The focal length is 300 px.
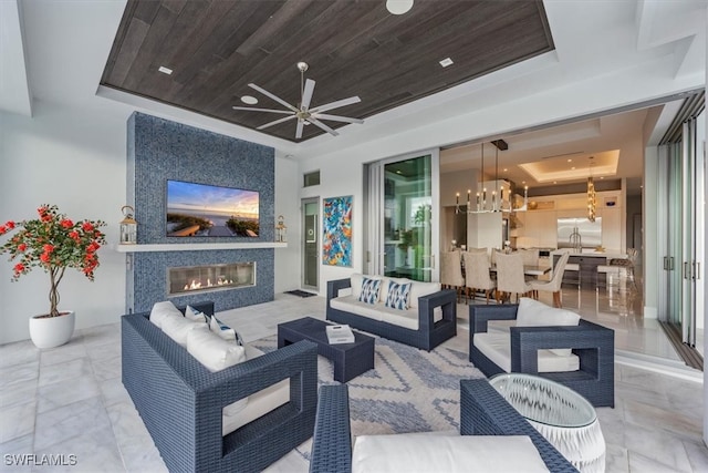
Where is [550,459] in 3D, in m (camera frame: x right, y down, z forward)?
(0.63, 0.72, 0.97)

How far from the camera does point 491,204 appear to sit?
7.24 meters

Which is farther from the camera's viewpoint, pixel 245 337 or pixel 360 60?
pixel 245 337

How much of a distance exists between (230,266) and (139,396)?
143 inches

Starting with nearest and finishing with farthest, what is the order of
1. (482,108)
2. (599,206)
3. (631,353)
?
(631,353) < (482,108) < (599,206)

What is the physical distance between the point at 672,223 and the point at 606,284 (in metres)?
4.02

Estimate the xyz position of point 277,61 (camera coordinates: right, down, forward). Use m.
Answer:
(-0.83, -1.88, 3.24)

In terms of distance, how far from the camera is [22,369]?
3.01 meters

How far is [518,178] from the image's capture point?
9.25 metres

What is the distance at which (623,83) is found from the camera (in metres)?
3.16

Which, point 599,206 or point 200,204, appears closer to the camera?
point 200,204

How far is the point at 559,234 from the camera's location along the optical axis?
31.6ft

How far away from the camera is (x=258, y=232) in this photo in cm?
605

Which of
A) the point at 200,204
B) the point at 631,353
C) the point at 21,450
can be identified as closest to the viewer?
the point at 21,450

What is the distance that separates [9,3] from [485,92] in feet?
14.2

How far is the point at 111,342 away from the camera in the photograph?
3.78 meters

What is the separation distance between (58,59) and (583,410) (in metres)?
5.20

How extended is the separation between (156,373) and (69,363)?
2.27m

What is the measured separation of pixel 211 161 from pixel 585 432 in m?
5.79

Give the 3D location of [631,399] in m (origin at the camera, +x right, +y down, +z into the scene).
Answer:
(2.31, 1.35, 2.50)

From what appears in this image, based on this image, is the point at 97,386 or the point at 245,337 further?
the point at 245,337

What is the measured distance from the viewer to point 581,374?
7.89 feet

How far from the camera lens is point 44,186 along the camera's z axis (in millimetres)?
4070
